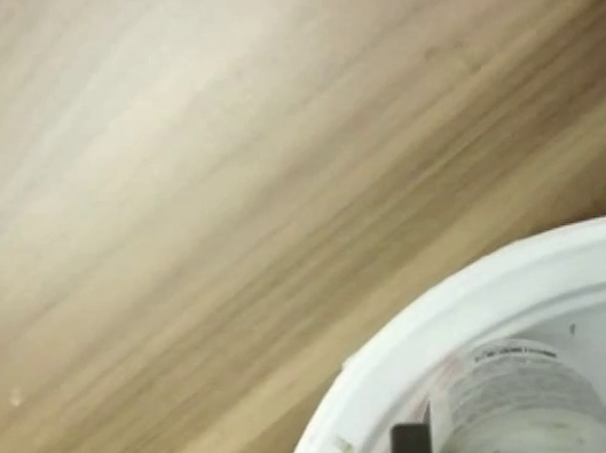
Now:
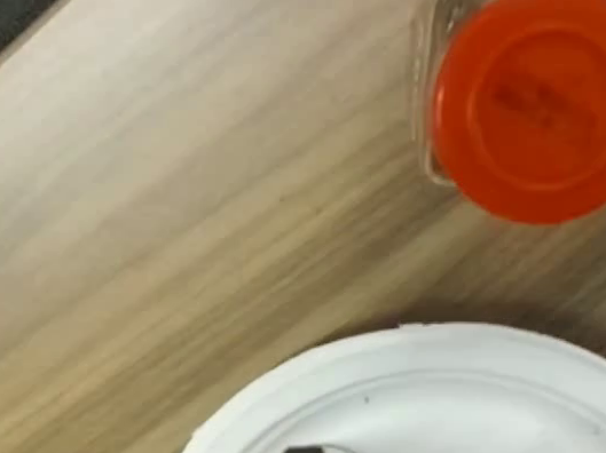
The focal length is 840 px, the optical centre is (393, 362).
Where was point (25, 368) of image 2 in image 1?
[102, 307]
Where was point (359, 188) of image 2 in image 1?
[531, 30]
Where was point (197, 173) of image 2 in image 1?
[316, 24]
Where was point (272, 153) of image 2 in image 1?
out of view
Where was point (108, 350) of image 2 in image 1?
[204, 277]
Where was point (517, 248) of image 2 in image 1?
out of view
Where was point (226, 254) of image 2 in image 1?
[354, 136]
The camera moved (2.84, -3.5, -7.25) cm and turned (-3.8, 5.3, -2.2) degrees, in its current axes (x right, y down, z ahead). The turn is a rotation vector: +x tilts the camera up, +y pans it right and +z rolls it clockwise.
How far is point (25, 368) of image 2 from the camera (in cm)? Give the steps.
Match in image 1: (102, 307)
Lens distortion: small
Corrected for the turn = (102, 307) rotated by (3.8, -5.3, 2.2) degrees = (13, 234)
Parallax in y = 234 - 368 = -134 px
Pixels from centre = 234 - 362 = -128 px
Depth = (focal length * move down - pixels from centre * move ahead) / parallax = (840 * (-3.5) - (-128) * (-7.25)) / (-134) = (-2940 - 928) / (-134) = -3868 / (-134) = 28.9 cm
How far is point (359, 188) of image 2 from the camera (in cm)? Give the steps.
Match in image 1: (531, 30)
Lens distortion: small
Corrected for the turn = (531, 30) rotated by (3.8, -5.3, 2.2) degrees = (469, -28)
Parallax in y = -28 - 188 = -216 px
Pixels from centre = -28 - 362 = -390 px
Depth = (focal length * move down - pixels from centre * move ahead) / parallax = (840 * (-3.5) - (-390) * (-7.25)) / (-216) = (-2940 - 2827.5) / (-216) = -5767.5 / (-216) = 26.7 cm
